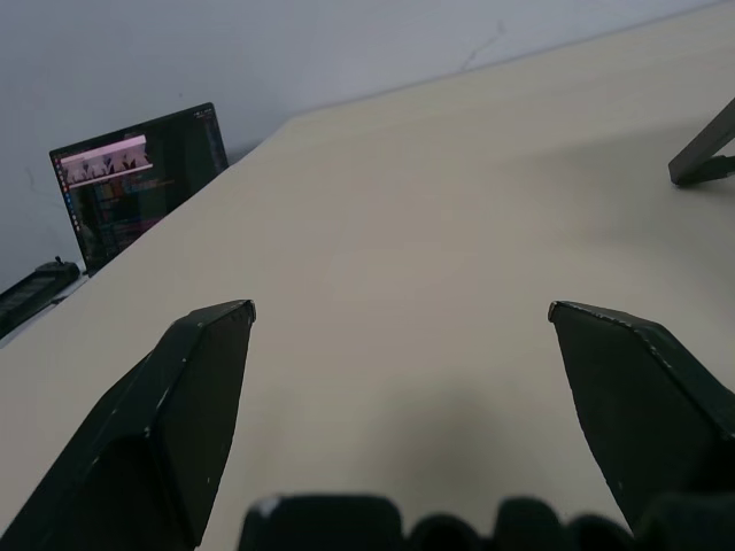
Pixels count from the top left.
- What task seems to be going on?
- No clear task; the open gripper is over an empty surface
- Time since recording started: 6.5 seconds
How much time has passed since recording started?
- 6.5 seconds have passed since recording started.
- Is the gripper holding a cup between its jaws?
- No, there is nothing between the gripper's jaws.
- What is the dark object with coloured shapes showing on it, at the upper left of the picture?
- A lit screen
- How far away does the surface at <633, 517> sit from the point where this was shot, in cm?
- About 7.3cm
